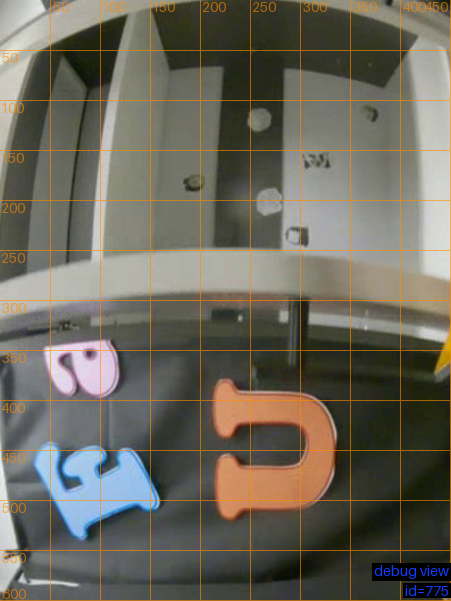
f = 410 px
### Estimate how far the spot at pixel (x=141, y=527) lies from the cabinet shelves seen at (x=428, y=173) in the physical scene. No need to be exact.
101 centimetres

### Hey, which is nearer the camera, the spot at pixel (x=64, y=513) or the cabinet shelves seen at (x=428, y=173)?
the cabinet shelves seen at (x=428, y=173)

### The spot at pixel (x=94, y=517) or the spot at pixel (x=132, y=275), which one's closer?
the spot at pixel (x=132, y=275)

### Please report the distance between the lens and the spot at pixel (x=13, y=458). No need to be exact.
92 centimetres

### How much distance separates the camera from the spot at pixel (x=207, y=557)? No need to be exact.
82 centimetres

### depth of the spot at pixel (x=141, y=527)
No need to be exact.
88 centimetres

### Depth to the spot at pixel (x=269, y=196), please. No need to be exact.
68 centimetres

